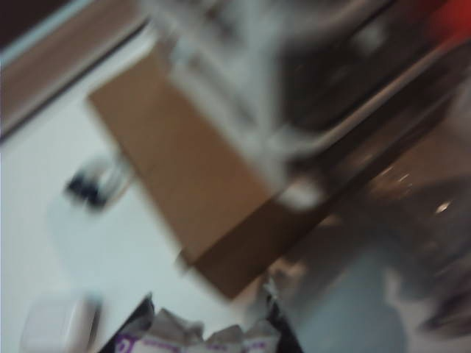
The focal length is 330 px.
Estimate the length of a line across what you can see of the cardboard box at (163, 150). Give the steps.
Physical size ≈ 18.8 cm
Edges: (99, 88), (274, 259)
Size in pixels = √((274 - 99)² + (259 - 88)²) = 245 px
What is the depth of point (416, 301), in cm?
22.8
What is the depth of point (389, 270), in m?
0.241
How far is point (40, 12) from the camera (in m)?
0.483
